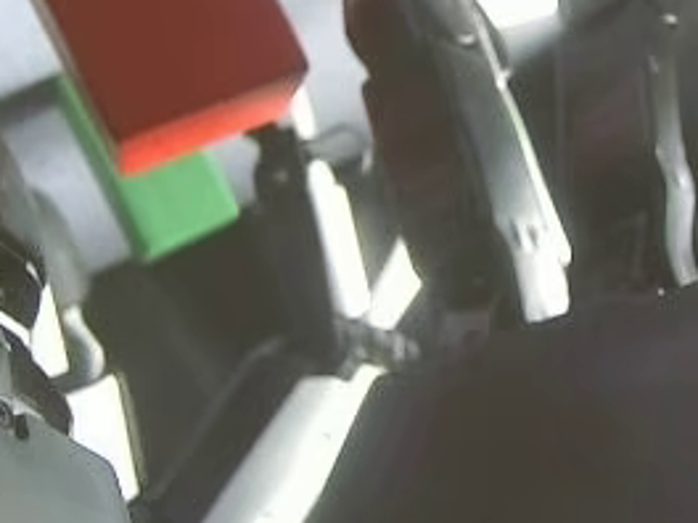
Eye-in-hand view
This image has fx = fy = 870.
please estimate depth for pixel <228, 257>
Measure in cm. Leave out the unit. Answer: 80.3
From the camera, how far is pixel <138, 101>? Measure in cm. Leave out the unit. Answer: 12.2
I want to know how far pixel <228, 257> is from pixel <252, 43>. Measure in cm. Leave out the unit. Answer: 68.3
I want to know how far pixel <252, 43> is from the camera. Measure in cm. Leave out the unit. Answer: 12.5
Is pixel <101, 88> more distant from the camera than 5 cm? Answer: Yep.
